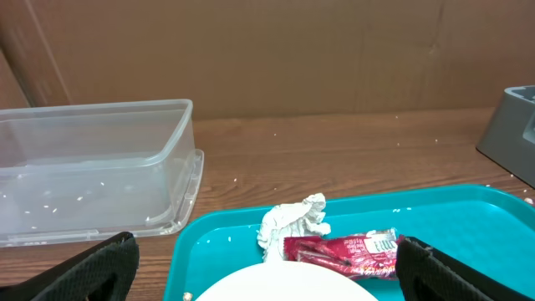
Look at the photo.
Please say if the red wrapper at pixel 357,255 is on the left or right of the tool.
right

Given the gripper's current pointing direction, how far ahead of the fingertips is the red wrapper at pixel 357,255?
0.130m in the pointing direction.

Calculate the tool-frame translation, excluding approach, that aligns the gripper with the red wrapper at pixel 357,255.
Move the gripper 0.091m to the right and 0.144m down.

